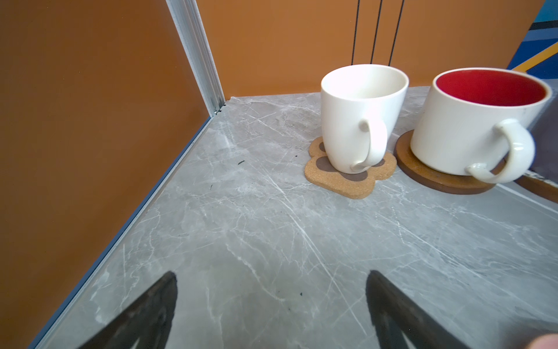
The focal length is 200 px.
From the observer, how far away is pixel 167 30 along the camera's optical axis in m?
0.39

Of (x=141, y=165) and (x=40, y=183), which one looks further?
(x=141, y=165)

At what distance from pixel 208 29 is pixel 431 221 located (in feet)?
1.70

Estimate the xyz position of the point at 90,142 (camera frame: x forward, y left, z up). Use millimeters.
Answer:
(244, 226, 33)

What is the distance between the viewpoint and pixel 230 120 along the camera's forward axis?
418 millimetres

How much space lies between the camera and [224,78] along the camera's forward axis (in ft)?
1.65

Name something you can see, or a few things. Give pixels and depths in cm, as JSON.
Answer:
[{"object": "tan paw coaster", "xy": [348, 182], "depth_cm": 24.6}]

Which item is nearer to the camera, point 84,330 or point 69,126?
point 84,330

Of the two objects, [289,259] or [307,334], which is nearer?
[307,334]

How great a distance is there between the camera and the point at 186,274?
0.669 ft

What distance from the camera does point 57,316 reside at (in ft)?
0.65

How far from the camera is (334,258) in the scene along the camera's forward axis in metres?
0.19

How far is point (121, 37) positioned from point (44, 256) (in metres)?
0.28

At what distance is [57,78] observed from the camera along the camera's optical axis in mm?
219

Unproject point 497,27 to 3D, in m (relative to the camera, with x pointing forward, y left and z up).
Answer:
(0.338, -0.391, 0.231)

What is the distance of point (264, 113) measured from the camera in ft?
1.37

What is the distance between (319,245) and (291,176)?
0.329ft

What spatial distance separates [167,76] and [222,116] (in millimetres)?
123
